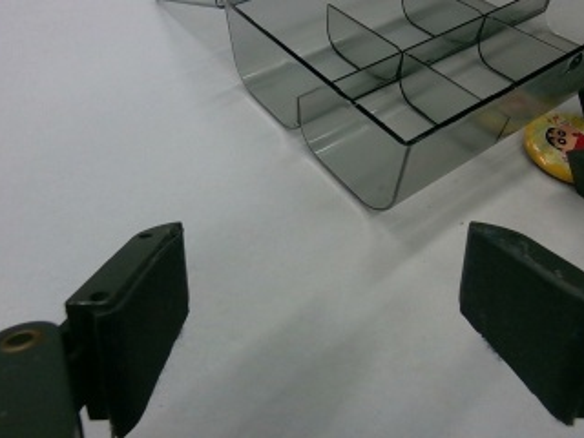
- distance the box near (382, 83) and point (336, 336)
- approx 0.134 meters
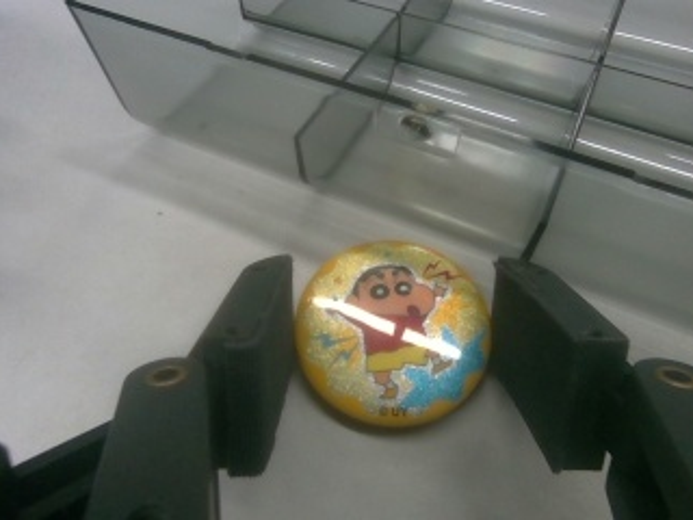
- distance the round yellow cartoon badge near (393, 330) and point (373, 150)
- approx 0.039 meters
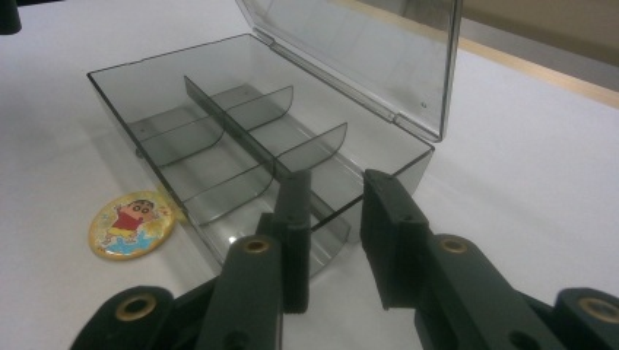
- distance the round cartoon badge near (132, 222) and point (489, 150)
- approx 0.251 meters
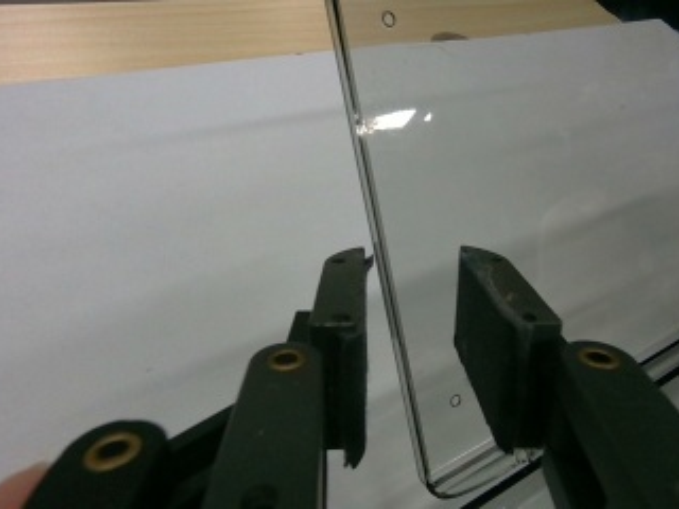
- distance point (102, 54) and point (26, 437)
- approx 0.216 meters
